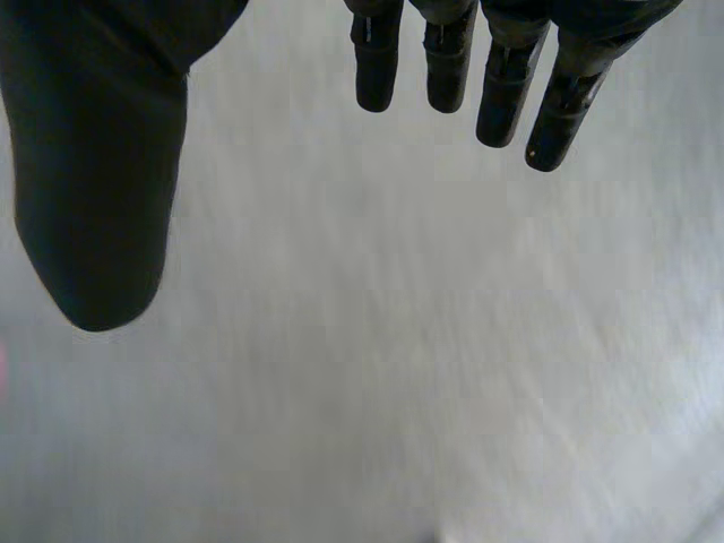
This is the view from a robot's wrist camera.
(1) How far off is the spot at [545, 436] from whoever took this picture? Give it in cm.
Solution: 105.1 centimetres.
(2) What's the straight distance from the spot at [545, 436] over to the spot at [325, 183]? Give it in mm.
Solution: 812 millimetres.
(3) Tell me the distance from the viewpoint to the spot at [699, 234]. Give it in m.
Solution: 1.051 metres.
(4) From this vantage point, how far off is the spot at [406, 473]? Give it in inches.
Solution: 36.0 inches.
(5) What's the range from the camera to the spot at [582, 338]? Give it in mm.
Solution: 1000 millimetres.
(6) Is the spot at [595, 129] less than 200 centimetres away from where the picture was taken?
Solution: Yep.
